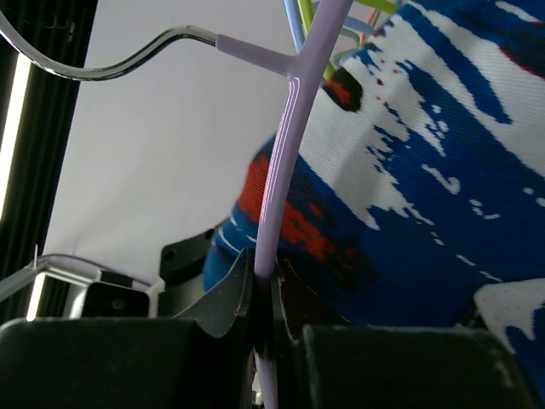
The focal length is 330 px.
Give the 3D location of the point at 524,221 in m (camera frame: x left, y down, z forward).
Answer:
(-0.083, 0.005, 0.109)

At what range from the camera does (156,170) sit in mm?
914

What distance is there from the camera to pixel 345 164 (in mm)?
123

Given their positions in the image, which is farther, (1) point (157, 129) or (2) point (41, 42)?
(2) point (41, 42)

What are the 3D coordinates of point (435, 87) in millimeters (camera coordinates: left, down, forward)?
(-53, -39, 108)

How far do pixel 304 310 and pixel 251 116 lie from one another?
844 mm

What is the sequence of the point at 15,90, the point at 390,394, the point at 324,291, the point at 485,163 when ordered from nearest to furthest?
the point at 390,394
the point at 485,163
the point at 324,291
the point at 15,90

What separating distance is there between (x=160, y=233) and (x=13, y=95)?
6.423ft

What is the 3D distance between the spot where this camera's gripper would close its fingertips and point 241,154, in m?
0.779

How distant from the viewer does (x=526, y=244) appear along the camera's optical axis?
4.37 inches

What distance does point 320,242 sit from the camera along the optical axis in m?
0.133

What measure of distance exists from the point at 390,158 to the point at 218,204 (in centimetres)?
84.7

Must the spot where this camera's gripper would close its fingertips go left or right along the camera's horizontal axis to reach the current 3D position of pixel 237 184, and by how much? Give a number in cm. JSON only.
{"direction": "left", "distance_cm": 9.4}

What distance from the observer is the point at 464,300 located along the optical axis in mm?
124

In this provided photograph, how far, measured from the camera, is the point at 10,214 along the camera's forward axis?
2.481 m

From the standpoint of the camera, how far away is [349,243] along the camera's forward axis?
13.0 cm

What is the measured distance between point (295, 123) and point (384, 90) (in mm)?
44

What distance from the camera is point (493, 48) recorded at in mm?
101

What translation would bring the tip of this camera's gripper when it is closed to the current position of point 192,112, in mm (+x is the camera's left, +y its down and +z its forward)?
(205, -268, 726)

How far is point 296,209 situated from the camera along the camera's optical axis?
134mm

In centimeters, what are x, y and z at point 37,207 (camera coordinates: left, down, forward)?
(197.4, 0.1, 277.7)

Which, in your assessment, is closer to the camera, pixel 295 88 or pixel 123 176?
pixel 295 88

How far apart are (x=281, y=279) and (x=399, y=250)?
0.164 ft

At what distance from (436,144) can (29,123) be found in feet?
9.624

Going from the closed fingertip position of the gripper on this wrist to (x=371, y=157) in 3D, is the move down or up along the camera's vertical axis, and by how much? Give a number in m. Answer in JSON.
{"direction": "up", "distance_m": 0.038}

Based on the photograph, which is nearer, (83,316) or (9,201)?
(83,316)

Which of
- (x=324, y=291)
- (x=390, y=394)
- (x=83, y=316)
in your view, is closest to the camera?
(x=390, y=394)
